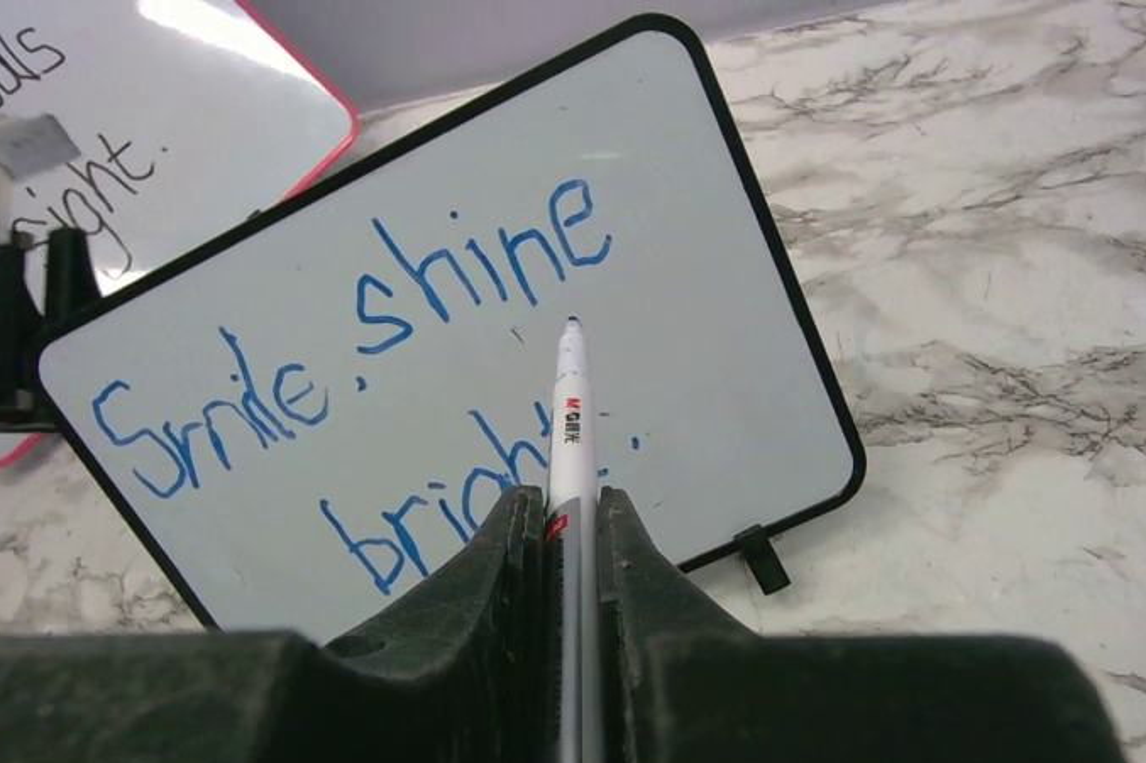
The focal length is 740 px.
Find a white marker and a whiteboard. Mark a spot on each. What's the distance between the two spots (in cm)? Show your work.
White marker: pixel (567, 489), depth ≈ 14.0 cm
Whiteboard: pixel (364, 376), depth ≈ 29.6 cm
Gap in the image plane ≈ 9.3 cm
Depth gap = 29.6 − 14.0 = 15.6 cm
Straight-line distance = √(gap in the image plane² + depth gap²) = √(9.3² + 15.6²) = 18.2 cm
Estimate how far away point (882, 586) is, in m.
0.318
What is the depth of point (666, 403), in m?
0.301
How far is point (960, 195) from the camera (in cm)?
42.8
